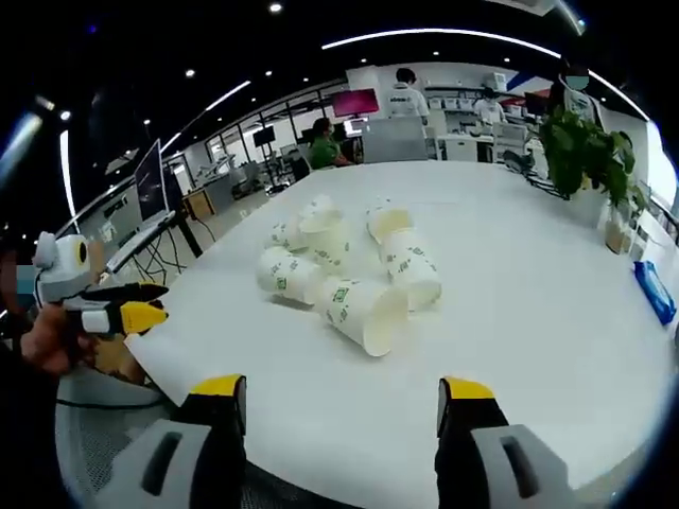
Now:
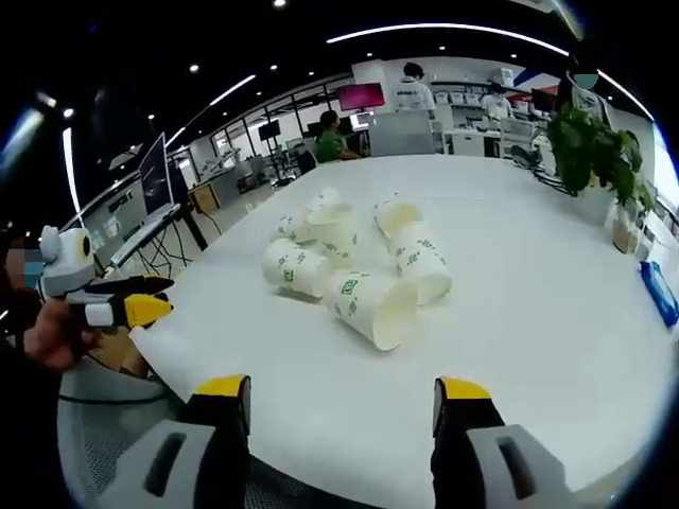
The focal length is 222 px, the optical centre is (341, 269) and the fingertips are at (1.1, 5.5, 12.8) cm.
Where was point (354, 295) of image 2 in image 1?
[345, 303]
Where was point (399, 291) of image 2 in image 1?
[390, 297]
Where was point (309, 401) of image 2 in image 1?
[303, 406]
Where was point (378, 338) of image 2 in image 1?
[368, 345]
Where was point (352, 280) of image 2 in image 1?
[343, 288]
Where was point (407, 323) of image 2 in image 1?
[398, 330]
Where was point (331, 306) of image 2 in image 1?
[323, 313]
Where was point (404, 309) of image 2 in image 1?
[395, 315]
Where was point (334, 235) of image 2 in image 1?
[326, 243]
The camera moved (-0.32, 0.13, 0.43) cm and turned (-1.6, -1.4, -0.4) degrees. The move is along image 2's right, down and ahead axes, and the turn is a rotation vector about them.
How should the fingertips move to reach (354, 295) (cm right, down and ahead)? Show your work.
Same point in image 1: (345, 303)
Lens distortion: small
Corrected for the turn = (345, 303) rotated by (1.6, 1.4, 0.4) degrees = (350, 297)
Shift in x = 350 - 354 = -4 px, too small to triangulate
Estimated depth ≈ 21.8 cm
Right of the camera = (x - centre x) × depth / focal length = (354 - 341) × 21.8 / 222 = 1.3 cm
Down from the camera = (y - centre y) × depth / focal length = (295 - 269) × 21.8 / 222 = 2.6 cm
From the fingertips = (right, down, depth) - fingertips = (1.3, 2.6, 21.8) - (1.1, 5.5, 12.8) = (0.2, -2.9, 9.0) cm
Between the fingers? no
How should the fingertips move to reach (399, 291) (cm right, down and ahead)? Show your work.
Same point in image 1: (390, 297)
Lens distortion: small
Corrected for the turn = (390, 297) rotated by (1.6, 1.4, 0.4) degrees = (395, 291)
Shift in x = 395 - 399 = -4 px, too small to triangulate
Estimated depth ≈ 20.7 cm
Right of the camera ≈ 5.6 cm
Down from the camera ≈ 2.0 cm
From the fingertips = (right, down, depth) - fingertips = (5.6, 2.0, 20.7) - (1.1, 5.5, 12.8) = (4.5, -3.5, 7.9) cm
Between the fingers? no
